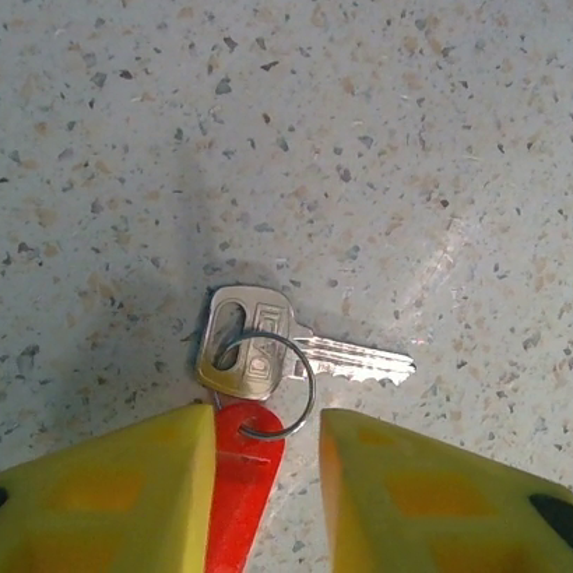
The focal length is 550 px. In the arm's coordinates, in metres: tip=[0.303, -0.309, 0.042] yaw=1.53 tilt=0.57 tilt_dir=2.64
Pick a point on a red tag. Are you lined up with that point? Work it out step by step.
Red tag: at (248, 461)
Where the gripper would land: (232, 397)
Gap right in the picture ≈ 0.003 m
Gap up in the picture ≈ -0.013 m
Picture right, in the arm's axes = (cos(yaw), sin(yaw)) = (cos(1.53), sin(1.53)) = (0.041, 0.999)
Picture up, in the arm's axes = (-sin(yaw), cos(yaw)) = (-0.999, 0.041)
Move = gap right × picture right + gap up × picture up = 0.003 × (0.041, 0.999) + (-0.013) × (-0.999, 0.041) = (0.013, 0.002) m
New position = tip + move = (0.303, -0.309) + (0.013, 0.002) = (0.316, -0.307) m
Distance to move = √(0.013² + 0.002²) = 0.013 m
Lined up (within 0.02 m)? 0.013 < 0.02, so yes
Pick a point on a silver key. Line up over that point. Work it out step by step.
Silver key: at (263, 359)
Where the gripper would land: (232, 397)
Gap right in the picture ≈ 0.007 m
Gap up in the picture ≈ 0.008 m
Picture right, in the arm's axes = (cos(yaw), sin(yaw)) = (cos(1.53), sin(1.53)) = (0.041, 0.999)
Picture up, in the arm's axes = (-sin(yaw), cos(yaw)) = (-0.999, 0.041)
Move = gap right × picture right + gap up × picture up = 0.007 × (0.041, 0.999) + 0.008 × (-0.999, 0.041) = (-0.008, 0.007) m
New position = tip + move = (0.303, -0.309) + (-0.008, 0.007) = (0.295, -0.302) m
Distance to move = √((-0.008)² + 0.007²) = 0.011 m
Lined up to begin with (within 0.02 m)? 0.011 < 0.02, so yes
